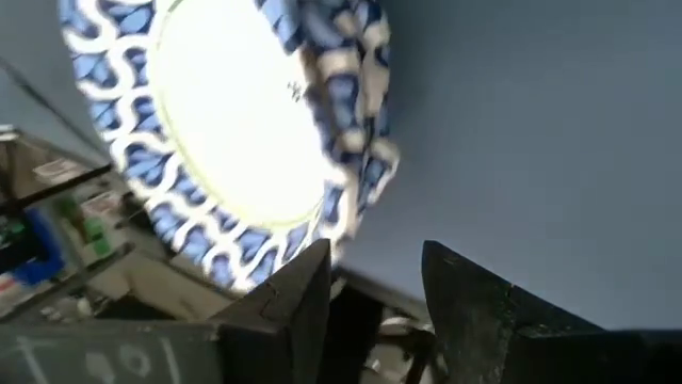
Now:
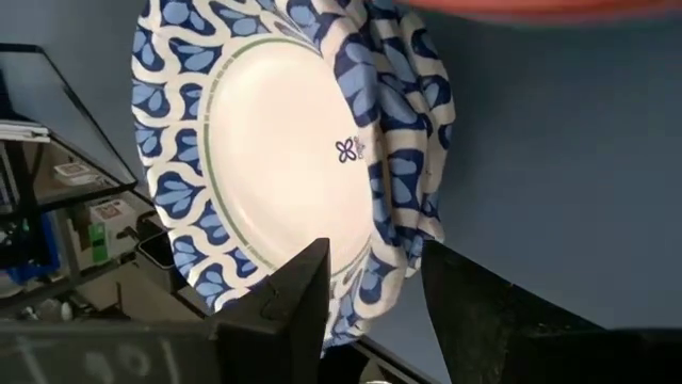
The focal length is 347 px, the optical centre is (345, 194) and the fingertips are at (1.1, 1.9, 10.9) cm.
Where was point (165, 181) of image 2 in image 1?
[132, 153]
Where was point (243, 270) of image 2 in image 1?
[225, 226]
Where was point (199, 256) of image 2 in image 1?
[180, 220]
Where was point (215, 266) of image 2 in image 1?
[197, 227]
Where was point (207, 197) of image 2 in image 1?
[178, 162]
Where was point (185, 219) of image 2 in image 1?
[160, 186]
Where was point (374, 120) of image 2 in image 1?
[300, 45]
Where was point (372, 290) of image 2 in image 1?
[331, 214]
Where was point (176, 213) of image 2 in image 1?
[150, 183]
